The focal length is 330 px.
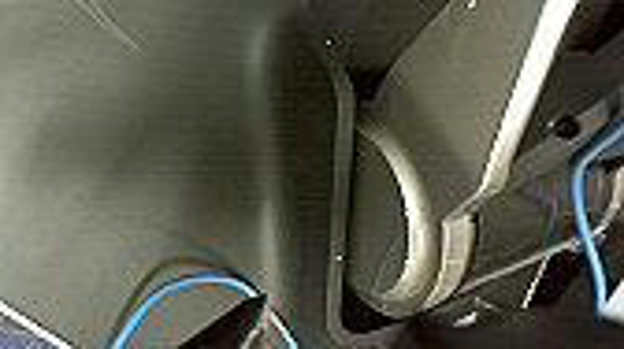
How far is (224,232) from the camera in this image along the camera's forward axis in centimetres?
19.8

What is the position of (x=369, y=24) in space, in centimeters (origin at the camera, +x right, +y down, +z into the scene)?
(4.6, -11.8, 24.6)

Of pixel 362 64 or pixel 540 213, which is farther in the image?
pixel 362 64

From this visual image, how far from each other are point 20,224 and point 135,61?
0.093 meters

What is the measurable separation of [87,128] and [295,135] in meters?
0.103

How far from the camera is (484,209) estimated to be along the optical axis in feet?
0.506

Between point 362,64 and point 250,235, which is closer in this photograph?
point 250,235

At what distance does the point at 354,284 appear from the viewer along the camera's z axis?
0.678ft

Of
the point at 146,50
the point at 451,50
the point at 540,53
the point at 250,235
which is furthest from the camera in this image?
the point at 250,235

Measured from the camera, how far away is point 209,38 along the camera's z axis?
174 mm

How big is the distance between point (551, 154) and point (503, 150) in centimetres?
1.8

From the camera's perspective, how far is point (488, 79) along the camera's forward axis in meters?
0.127

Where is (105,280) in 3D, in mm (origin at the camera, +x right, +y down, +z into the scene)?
(-107, 51, 175)

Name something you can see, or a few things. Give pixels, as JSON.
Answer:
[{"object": "blue cable", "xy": [187, 280]}]

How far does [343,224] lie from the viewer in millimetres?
194

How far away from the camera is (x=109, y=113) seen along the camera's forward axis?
16.1 cm

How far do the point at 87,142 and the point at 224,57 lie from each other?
3.17 inches

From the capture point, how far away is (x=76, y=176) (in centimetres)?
16.0
